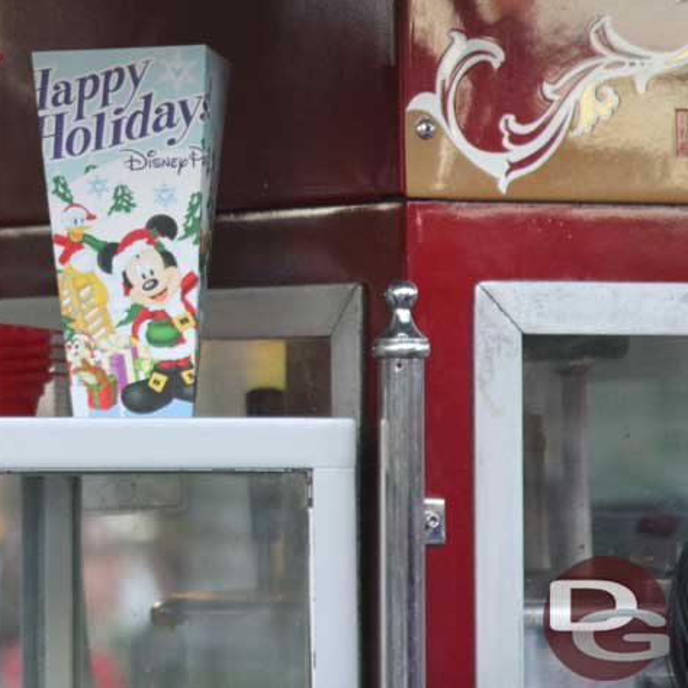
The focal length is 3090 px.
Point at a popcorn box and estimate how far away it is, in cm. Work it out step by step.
Location: (131, 215)
Edge pixels: (131, 50), (134, 415)
Size in the image = √((134 − 131)² + (415 − 50)²) = 365 px
True size ≈ 20.1 cm
Depth = focal length × true size / size in the image = 3090 × 20.1 / 365 = 170.2 cm
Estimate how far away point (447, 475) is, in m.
1.756
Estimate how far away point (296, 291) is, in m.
1.835
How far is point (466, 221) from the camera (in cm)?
176.4
